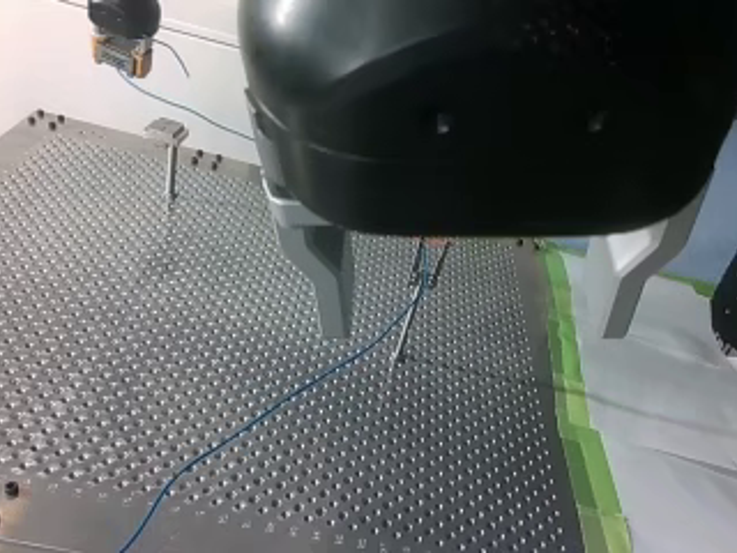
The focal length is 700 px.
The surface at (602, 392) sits 86 cm from the camera.
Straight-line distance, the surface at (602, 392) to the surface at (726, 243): 60 cm.
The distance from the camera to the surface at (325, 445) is 69 cm.
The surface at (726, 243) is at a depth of 127 cm.
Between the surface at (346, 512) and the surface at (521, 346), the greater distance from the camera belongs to the surface at (521, 346).
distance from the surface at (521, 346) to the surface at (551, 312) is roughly 11 cm
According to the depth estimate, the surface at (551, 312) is 98 cm from the camera.
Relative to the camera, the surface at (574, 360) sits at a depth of 90 cm.
